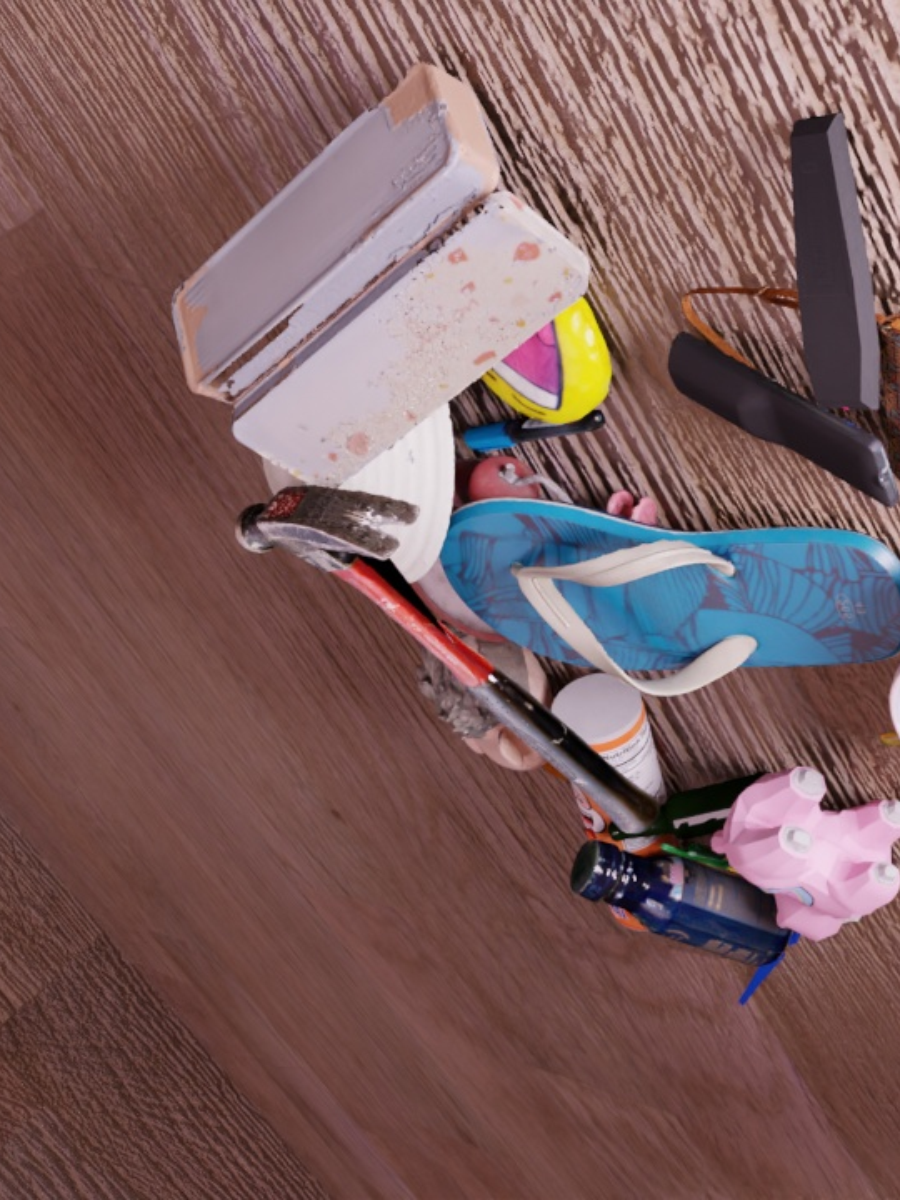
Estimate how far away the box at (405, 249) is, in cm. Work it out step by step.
Opposite edges: (188, 386), (486, 117)
Actual size across the view ≈ 21.1 cm
Apparent size = sqrt((486 - 188)^2 + (386 - 117)^2) = 401 px
Focal length ≈ 1530 px
Distance = focal length * actual size / apparent size = 1530 * 21.1 / 401 = 80.5 cm
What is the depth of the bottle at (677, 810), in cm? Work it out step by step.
Opposite edges: (612, 836), (762, 776)
Actual size across the view ≈ 10.8 cm
Apparent size = sqrt((762 - 612)^2 + (836 - 776)^2) = 162 px
Distance = focal length * actual size / apparent size = 1530 * 10.8 / 162 = 102.0 cm
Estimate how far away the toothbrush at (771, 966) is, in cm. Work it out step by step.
Opposite edges: (796, 934), (738, 1002)
Actual size across the view ≈ 6.9 cm
Apparent size = sqrt((796 - 738)^2 + (1002 - 934)^2) = 89 px
Distance = focal length * actual size / apparent size = 1530 * 6.9 / 89 = 118.6 cm
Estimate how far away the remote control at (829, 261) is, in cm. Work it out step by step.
Opposite edges: (820, 116), (850, 409)
Actual size across the view ≈ 12.7 cm
Apparent size = sqrt((850 - 820)^2 + (409 - 116)^2) = 295 px
Distance = focal length * actual size / apparent size = 1530 * 12.7 / 295 = 65.9 cm
